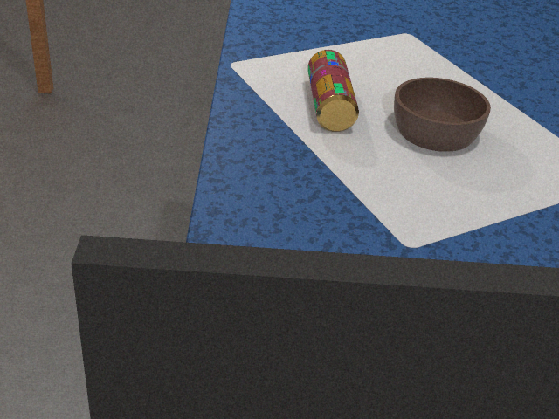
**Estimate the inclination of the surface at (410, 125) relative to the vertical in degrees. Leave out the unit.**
10

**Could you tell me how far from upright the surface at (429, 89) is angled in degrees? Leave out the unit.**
7

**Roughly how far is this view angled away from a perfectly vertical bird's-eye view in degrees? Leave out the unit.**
53

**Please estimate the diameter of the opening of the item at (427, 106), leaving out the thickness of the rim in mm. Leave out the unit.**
110

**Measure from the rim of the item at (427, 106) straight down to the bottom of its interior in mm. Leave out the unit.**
41

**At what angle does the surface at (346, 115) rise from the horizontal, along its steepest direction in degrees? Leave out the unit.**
90

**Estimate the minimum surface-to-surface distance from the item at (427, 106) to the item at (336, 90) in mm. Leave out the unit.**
47

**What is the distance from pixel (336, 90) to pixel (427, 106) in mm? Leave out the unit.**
148

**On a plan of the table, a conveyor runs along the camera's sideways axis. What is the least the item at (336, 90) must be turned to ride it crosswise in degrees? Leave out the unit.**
7

